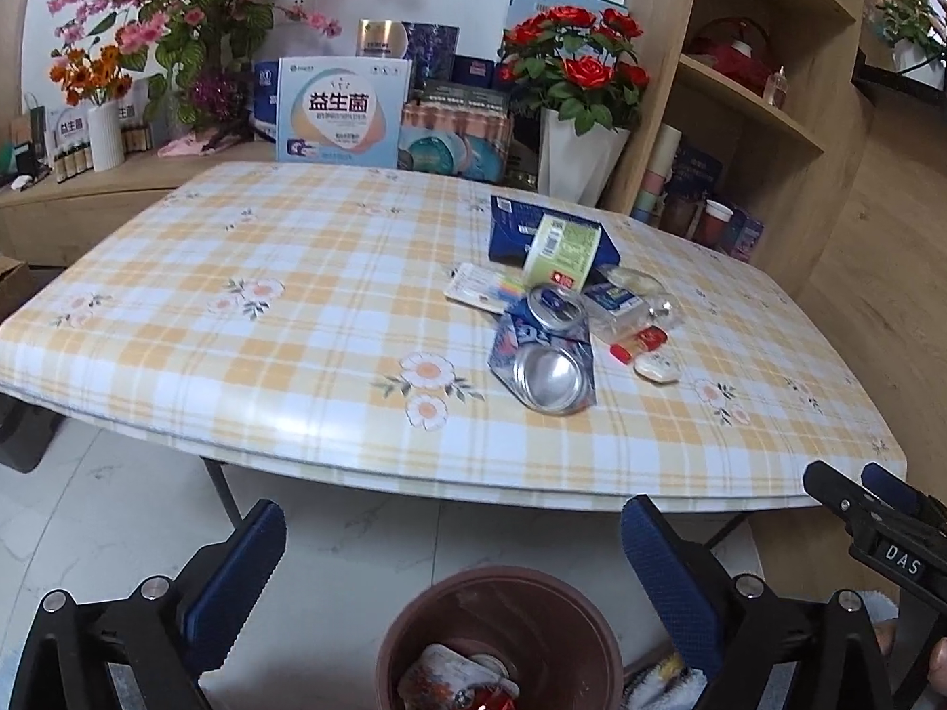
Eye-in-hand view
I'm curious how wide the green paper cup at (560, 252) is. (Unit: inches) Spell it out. two inches
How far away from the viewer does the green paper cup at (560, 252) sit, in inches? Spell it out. thirteen inches
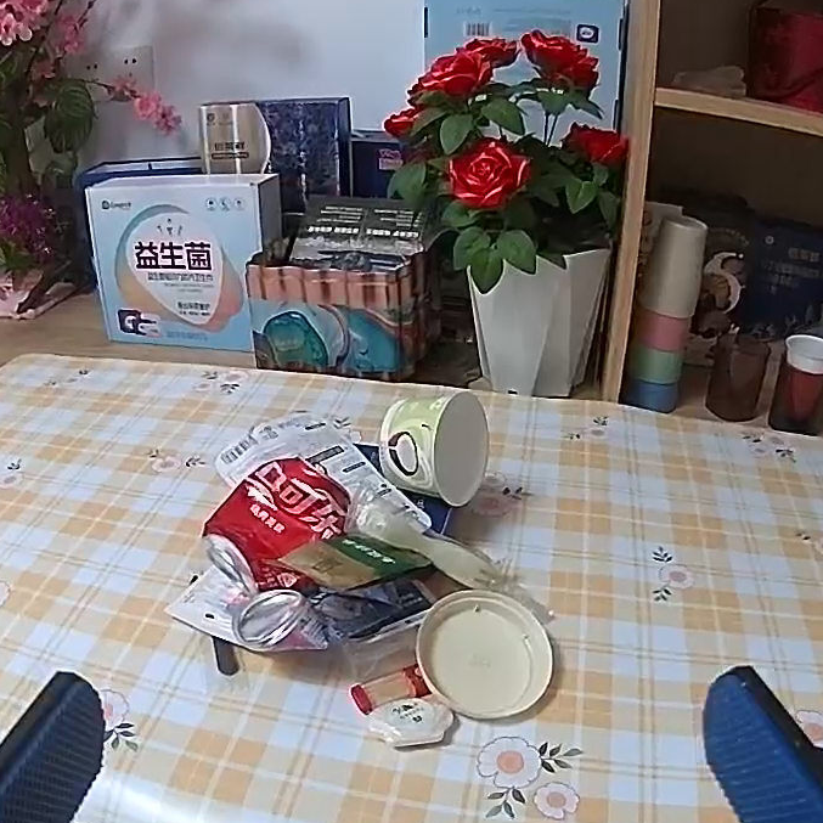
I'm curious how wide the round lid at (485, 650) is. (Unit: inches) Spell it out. four inches
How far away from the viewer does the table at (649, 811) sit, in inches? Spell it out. sixteen inches
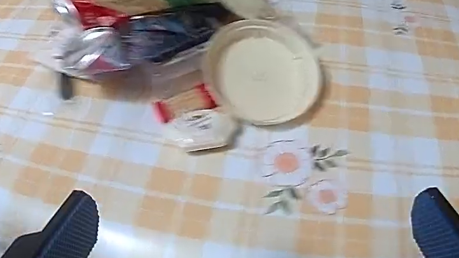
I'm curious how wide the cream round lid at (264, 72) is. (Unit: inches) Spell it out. four inches
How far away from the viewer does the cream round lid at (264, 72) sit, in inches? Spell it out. thirteen inches
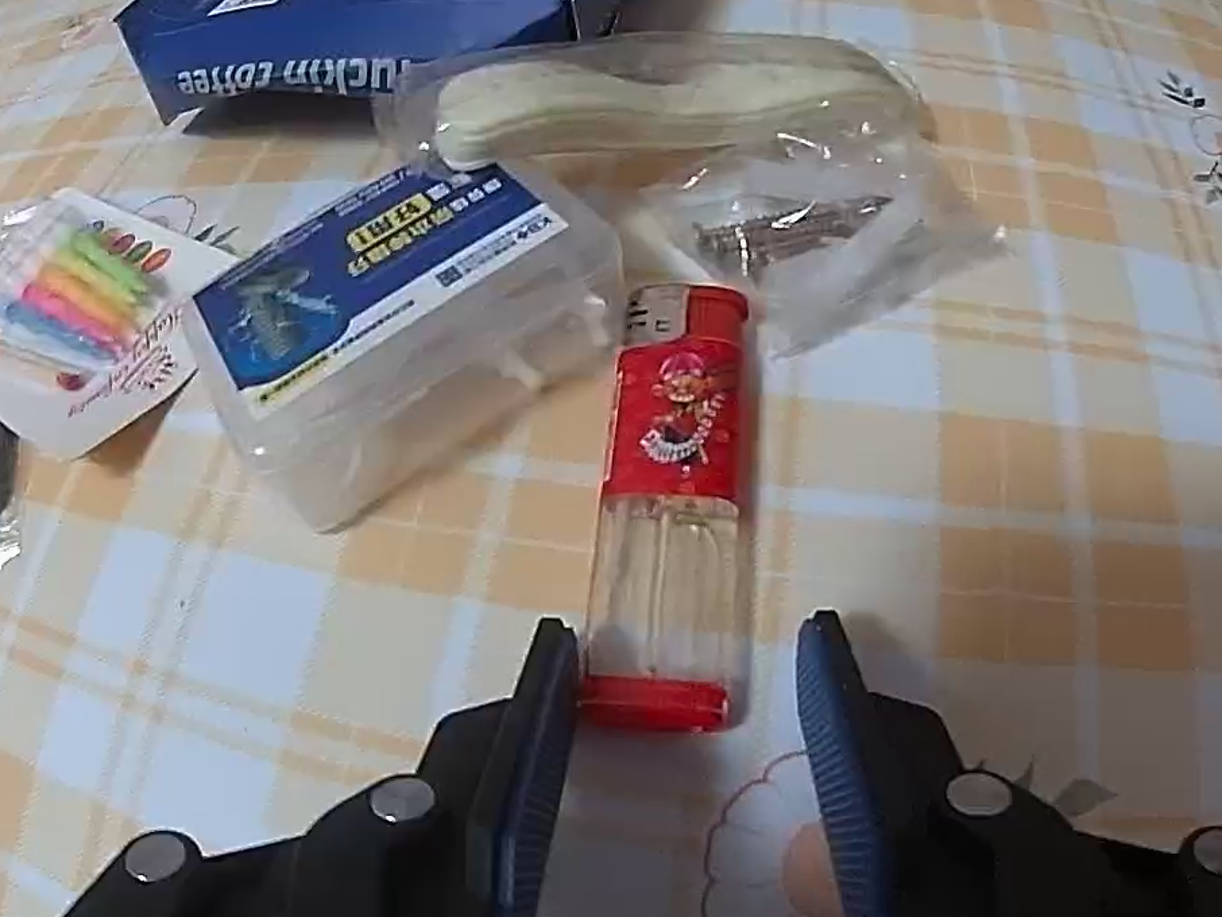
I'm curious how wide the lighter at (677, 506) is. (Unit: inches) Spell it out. one inch
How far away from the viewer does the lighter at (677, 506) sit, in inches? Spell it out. five inches
